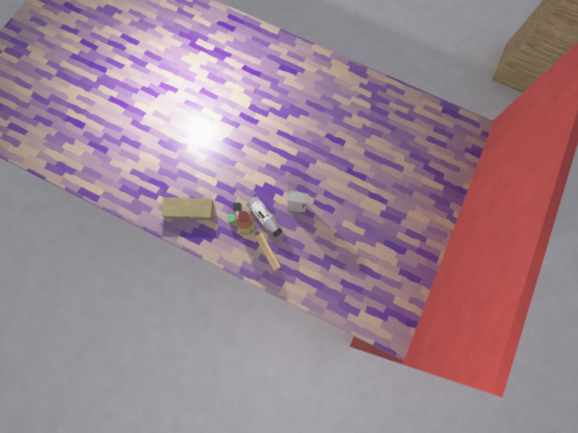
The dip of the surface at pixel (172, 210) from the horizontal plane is 0°.
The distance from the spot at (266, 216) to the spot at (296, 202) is 11 centimeters.
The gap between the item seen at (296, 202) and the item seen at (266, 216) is 5 centimeters.
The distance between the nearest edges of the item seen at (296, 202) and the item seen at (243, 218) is 11 centimeters.
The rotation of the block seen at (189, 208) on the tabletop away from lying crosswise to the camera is 1°.
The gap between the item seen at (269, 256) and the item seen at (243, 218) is 2 centimeters.
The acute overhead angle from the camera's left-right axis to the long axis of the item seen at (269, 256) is 61°.
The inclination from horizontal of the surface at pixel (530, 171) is 90°.
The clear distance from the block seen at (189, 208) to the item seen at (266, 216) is 11 centimeters.
